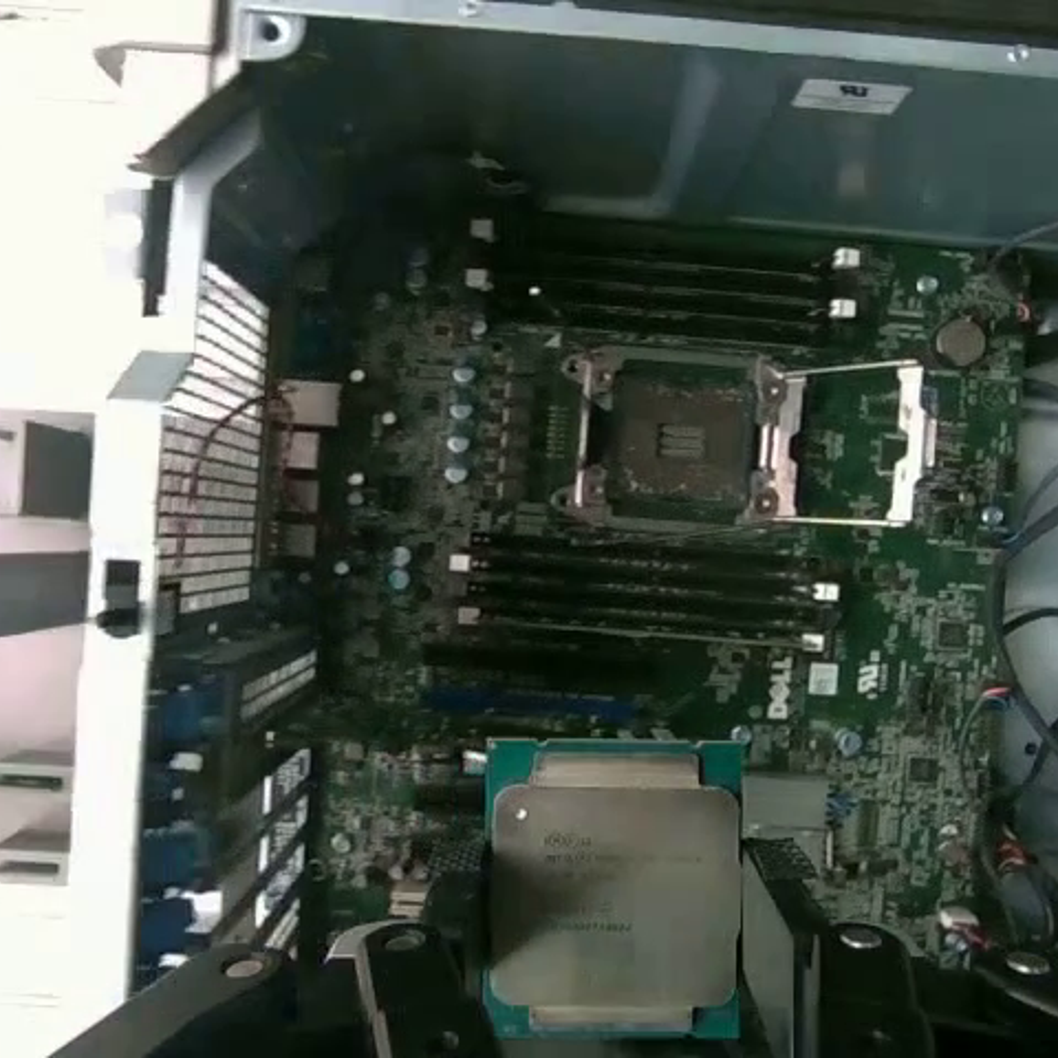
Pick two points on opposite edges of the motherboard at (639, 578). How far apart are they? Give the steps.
Real size ≈ 28.2 cm
Endpoints: (318, 567), (983, 590)
Size in the image = √((983 − 318)² + (590 − 567)²) = 665 px
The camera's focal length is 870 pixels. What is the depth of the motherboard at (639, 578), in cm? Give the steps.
Distance = focal length × real size / size in the image = 870 × 28.2 / 665 = 36.9 cm
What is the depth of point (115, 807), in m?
0.216
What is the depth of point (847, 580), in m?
0.370
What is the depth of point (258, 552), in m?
0.334
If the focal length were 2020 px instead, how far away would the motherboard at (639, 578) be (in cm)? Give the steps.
Distance = focal length × real size / size in the image = 2020 × 28.2 / 665 = 85.7 cm
